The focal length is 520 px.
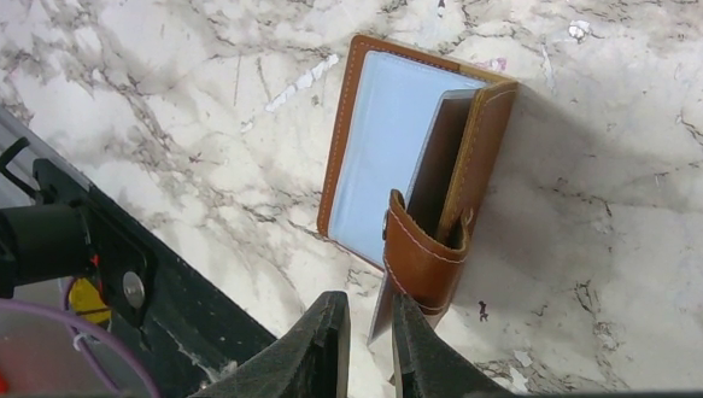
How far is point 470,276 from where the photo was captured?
0.763ft

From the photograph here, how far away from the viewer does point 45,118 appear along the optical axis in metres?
0.501

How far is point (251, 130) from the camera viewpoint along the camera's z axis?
0.318 meters

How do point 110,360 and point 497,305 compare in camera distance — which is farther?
point 110,360

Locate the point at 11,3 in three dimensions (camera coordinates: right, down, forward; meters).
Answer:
(-0.313, -0.180, 0.517)

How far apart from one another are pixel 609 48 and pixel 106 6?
1.182 feet

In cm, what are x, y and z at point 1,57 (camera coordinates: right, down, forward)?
(-34.3, -13.8, 54.7)

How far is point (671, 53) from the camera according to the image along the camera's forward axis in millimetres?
174

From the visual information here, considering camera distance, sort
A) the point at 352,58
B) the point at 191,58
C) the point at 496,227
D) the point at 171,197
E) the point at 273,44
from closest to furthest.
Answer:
the point at 496,227 → the point at 352,58 → the point at 273,44 → the point at 191,58 → the point at 171,197

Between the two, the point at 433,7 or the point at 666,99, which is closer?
the point at 666,99

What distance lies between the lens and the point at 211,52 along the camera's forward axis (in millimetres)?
334

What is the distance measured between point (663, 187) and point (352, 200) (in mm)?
137

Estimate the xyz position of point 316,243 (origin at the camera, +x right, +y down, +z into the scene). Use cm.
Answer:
(-1.9, 2.5, 29.3)

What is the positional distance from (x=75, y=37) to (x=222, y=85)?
0.191m

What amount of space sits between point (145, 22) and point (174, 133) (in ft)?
0.259

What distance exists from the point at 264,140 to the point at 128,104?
0.496 ft

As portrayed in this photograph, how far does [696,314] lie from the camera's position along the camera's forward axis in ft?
0.572

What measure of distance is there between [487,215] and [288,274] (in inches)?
5.31

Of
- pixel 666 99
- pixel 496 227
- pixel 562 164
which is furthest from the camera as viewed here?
pixel 496 227

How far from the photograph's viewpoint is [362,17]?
0.257 meters

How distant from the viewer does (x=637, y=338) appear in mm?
188

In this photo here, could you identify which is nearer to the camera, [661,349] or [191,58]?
[661,349]

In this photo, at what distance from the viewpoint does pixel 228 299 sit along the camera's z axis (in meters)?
0.354
